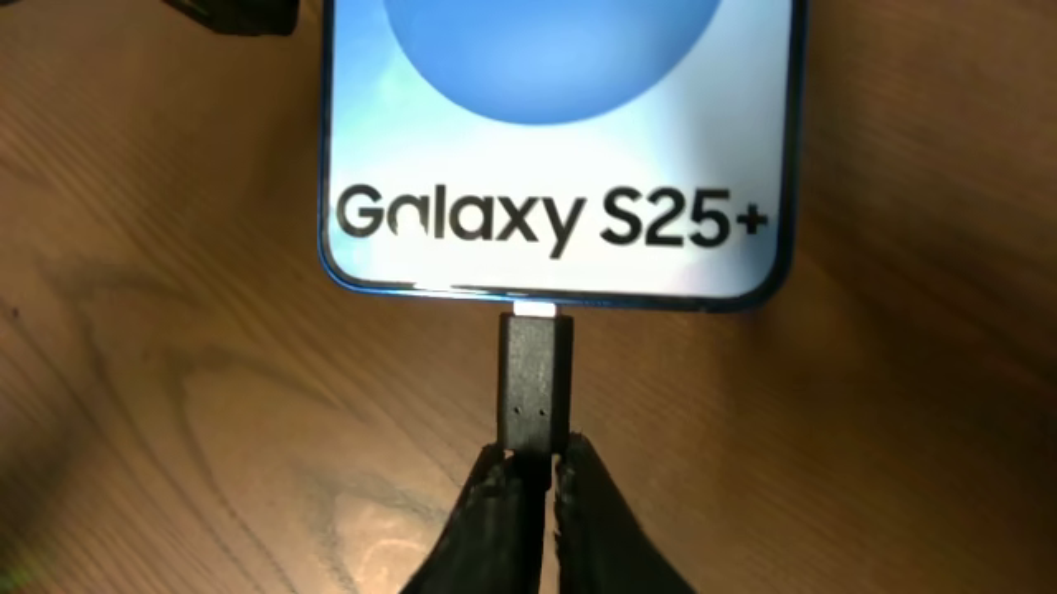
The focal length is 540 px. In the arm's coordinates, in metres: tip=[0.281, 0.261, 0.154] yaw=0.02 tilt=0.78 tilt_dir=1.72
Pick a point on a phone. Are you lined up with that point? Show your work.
Phone: at (559, 159)
Where the gripper would land if lowered straight down: (522, 490)
Gap right in the image ≈ 0.010 m
Gap up in the image ≈ 0.045 m
Image right, in the arm's axes = (cos(yaw), sin(yaw)) = (cos(0.02), sin(0.02)) = (1.000, 0.020)
Image up, in the arm's axes = (-sin(yaw), cos(yaw)) = (-0.020, 1.000)
Move = gap right × image right + gap up × image up = 0.010 × (1.000, 0.020) + 0.045 × (-0.020, 1.000) = (0.009, 0.045) m
Target = tip + move = (0.281, 0.261) + (0.009, 0.045) = (0.290, 0.306) m
Distance to move = √(0.009² + 0.045²) = 0.046 m
Lined up (within 0.02 m)? 0.046 ≥ 0.02, so no
